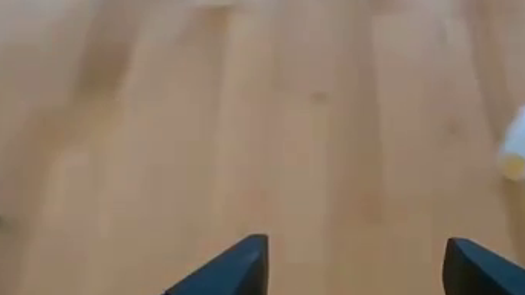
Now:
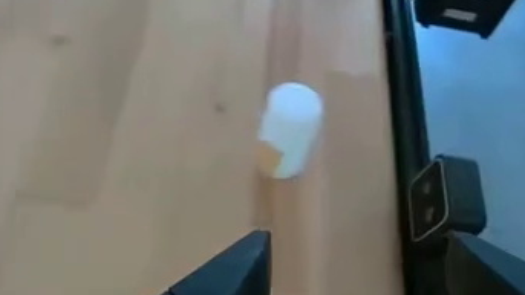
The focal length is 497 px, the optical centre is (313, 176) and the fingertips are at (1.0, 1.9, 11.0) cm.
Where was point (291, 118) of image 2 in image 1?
out of view
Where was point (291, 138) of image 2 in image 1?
out of view
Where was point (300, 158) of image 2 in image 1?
out of view
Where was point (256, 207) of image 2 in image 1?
[507, 207]
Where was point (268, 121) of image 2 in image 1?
[514, 137]
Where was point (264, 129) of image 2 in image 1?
[508, 143]
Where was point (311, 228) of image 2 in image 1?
out of view
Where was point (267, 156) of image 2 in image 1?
[511, 165]
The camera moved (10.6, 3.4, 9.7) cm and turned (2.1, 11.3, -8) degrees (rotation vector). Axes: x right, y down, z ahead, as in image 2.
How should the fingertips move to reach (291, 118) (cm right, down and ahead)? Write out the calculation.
In image 1: out of view, so can't triangulate
Depth by eye ≈ 28.1 cm
Right of the camera = (x - centre x) · depth / focal length = (291 - 313) · 28.1 / 497 = -1.2 cm
Down from the camera = (y - centre y) · depth / focal length = (118 - 176) · 28.1 / 497 = -3.3 cm
Offset = (right, down, depth) - fingertips = (-1.2, -3.3, 28.1) - (1.0, 1.9, 11.0) = (-2.2, -5.2, 17.1) cm
Would the fingertips close on that exact spot? no
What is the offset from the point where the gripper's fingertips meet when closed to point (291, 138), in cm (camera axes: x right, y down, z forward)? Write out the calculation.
In image 1: out of view, so can't triangulate
Depth by eye ≈ 29.0 cm
Right of the camera = (x - centre x) · depth / focal length = (291 - 313) · 29.0 / 497 = -1.3 cm
Down from the camera = (y - centre y) · depth / focal length = (138 - 176) · 29.0 / 497 = -2.2 cm
Offset = (right, down, depth) - fingertips = (-1.3, -2.2, 29.0) - (1.0, 1.9, 11.0) = (-2.3, -4.1, 18.0) cm
Would the fingertips close on that exact spot? no
